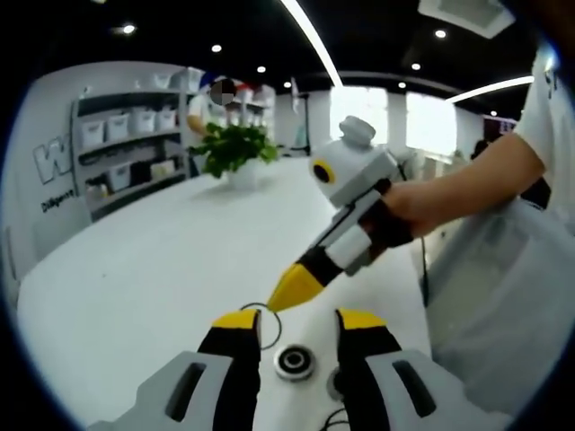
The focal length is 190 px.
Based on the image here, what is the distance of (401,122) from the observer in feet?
12.956

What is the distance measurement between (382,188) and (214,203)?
604 mm

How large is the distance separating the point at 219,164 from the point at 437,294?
79.2 centimetres

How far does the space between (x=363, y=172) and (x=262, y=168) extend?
1.217 m

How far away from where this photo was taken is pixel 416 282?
0.253 m

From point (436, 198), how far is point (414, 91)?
5.659 metres

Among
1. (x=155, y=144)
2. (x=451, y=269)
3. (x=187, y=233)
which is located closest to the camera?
(x=451, y=269)

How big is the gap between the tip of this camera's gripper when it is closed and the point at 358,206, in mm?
101

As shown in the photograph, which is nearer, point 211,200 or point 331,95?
point 211,200

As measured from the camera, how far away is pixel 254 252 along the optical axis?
35.8 centimetres

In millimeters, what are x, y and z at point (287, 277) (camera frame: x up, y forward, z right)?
(-44, 143, -4)

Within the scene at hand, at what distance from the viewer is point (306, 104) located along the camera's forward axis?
1.900 meters

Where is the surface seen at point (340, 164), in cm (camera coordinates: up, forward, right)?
(5.2, 16.8, 4.4)

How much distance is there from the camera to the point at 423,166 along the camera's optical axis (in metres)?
3.729

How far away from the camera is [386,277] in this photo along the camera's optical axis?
0.272 m

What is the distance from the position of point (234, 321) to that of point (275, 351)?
0.122 meters

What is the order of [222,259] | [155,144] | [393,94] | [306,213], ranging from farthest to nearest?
[393,94]
[155,144]
[306,213]
[222,259]

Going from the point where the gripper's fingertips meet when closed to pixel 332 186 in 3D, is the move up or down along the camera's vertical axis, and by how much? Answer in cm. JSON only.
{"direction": "up", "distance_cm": 9.4}

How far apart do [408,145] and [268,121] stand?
3662 millimetres

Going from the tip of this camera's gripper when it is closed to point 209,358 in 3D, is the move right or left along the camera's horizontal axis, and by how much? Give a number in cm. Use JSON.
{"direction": "left", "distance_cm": 3.7}

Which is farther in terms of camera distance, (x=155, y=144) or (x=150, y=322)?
(x=155, y=144)

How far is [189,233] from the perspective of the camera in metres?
0.433

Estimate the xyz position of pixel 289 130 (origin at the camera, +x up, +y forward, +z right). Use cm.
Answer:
(244.8, 477.3, -9.1)

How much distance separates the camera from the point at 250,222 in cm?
48.4

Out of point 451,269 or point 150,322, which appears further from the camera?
point 451,269

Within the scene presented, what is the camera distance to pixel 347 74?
353.2 centimetres

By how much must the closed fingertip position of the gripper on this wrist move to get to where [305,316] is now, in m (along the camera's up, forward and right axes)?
(-0.062, 0.105, 0.013)
